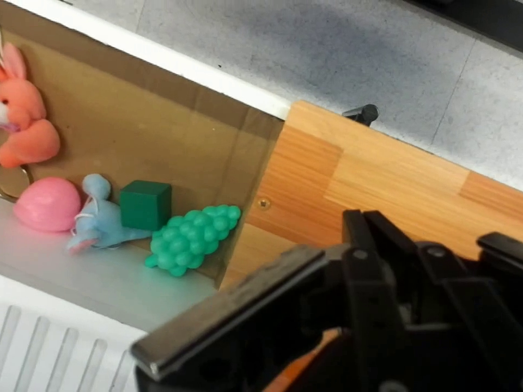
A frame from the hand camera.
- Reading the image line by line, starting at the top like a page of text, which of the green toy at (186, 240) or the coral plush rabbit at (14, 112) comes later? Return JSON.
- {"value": "the green toy"}
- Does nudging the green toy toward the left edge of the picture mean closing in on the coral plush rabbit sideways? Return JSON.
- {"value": "yes"}
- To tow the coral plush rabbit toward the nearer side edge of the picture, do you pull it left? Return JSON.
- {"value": "yes"}
